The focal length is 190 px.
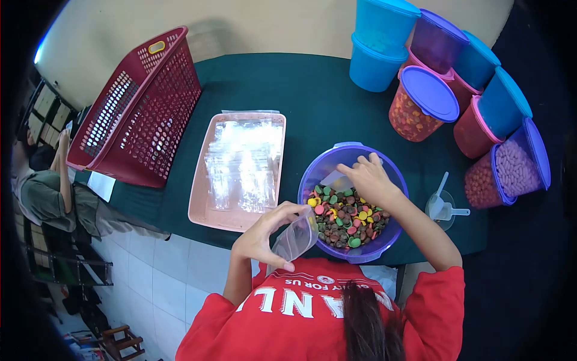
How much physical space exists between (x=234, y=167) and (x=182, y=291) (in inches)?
53.65

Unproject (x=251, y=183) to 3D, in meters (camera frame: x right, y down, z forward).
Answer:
(-0.107, 0.022, 0.470)

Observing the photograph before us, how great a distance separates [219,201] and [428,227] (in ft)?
1.616

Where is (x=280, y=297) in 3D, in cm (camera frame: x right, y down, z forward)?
(-1.6, 15.8, 19.9)

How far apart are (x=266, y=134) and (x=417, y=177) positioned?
476mm

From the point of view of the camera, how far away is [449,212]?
398mm

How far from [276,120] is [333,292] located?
44.5cm

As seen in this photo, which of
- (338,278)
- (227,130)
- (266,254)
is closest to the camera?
(266,254)

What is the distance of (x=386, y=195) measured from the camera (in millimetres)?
271

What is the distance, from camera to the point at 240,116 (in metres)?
0.517

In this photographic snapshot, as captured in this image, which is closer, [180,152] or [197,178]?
[197,178]

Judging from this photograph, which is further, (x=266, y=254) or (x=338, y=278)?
(x=338, y=278)

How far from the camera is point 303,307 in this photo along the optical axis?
18.7 cm

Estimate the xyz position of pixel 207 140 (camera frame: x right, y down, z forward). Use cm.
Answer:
(-24.1, -9.5, 47.5)

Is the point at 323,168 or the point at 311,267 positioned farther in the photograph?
the point at 323,168

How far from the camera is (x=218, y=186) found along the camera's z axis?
18.44 inches

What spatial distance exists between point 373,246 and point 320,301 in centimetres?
19.5

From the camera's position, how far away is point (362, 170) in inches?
12.15

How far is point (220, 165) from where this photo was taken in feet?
1.522

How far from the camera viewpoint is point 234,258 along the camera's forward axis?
27.1cm

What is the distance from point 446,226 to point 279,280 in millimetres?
507

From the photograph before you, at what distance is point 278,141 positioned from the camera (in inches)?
18.71

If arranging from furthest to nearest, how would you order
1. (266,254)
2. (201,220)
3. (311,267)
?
(201,220), (311,267), (266,254)
